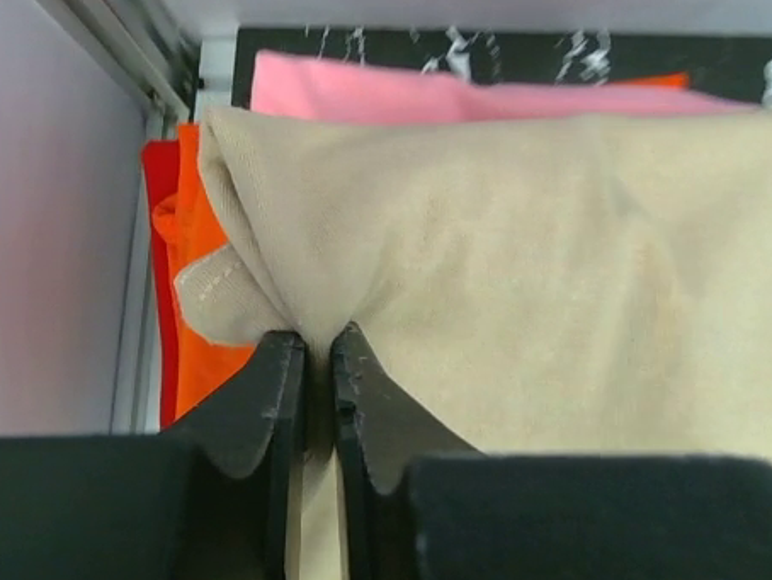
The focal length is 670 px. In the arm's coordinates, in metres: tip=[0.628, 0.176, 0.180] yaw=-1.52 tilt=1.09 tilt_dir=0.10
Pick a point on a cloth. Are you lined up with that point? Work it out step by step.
Cloth: pixel (594, 283)
Spot straight below the gripper: (322, 340)
Error right in the image ≈ 0.074 m
Error up in the image ≈ 0.020 m
Image right, in the arm's axes = (cos(yaw), sin(yaw)) = (cos(-1.52), sin(-1.52)) = (0.051, -0.999)
Image up, in the arm's axes = (-sin(yaw), cos(yaw)) = (0.999, 0.051)
Move = error right * image right + error up * image up = 0.074 * (0.051, -0.999) + 0.020 * (0.999, 0.051) = (0.024, -0.073) m
New position = tip + move = (0.628, 0.176) + (0.024, -0.073) = (0.652, 0.103) m
Length of the move = sqrt(0.024^2 + (-0.073)^2) = 0.077 m
Lined up (within 0.02 m)? 0.077 >= 0.02, so no
